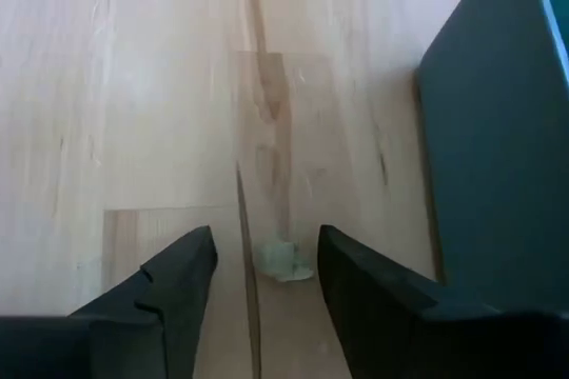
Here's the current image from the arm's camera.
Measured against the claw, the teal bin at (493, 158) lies right.
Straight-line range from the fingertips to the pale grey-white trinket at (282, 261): 0.007 m.
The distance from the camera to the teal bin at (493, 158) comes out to 0.091 m.
